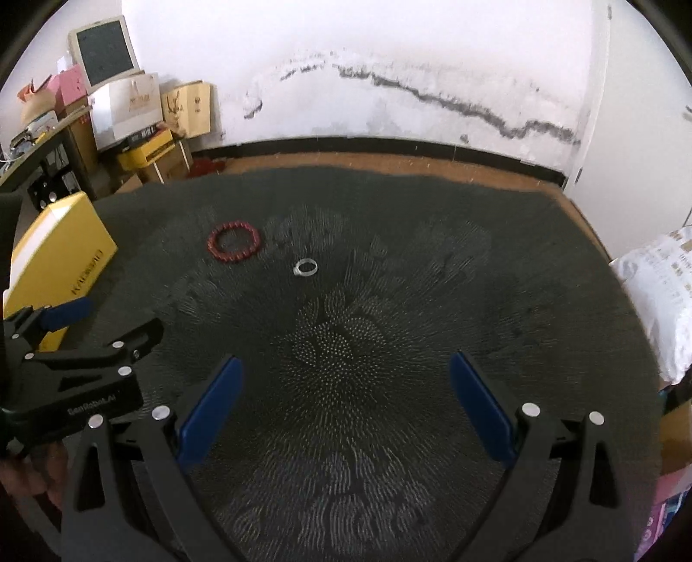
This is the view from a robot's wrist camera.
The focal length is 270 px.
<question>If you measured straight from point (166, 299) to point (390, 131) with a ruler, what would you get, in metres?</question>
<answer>1.436 m</answer>
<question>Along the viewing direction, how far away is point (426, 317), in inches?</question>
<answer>8.0 in or so.</answer>
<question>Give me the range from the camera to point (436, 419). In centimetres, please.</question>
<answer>I'd say 15.2 cm.</answer>
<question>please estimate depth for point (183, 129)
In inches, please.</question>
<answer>Roughly 44.7 in from the viewpoint.</answer>
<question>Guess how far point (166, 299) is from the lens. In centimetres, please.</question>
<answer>Around 22.2 cm.</answer>
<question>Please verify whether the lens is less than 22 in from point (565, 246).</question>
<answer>yes</answer>
